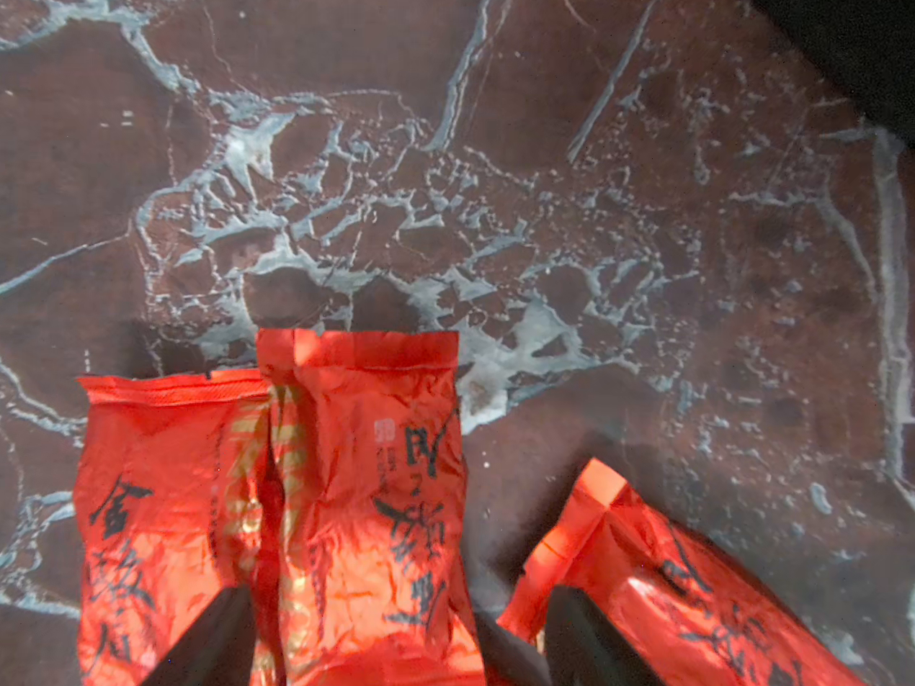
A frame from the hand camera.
In the pointing direction, the distance still to close between the jaws and the red tea bag @ <378, 640> is two centimetres.
In the wrist camera image, the vertical offset of the red tea bag @ <378, 640> from the gripper's pointing line is four centimetres down.
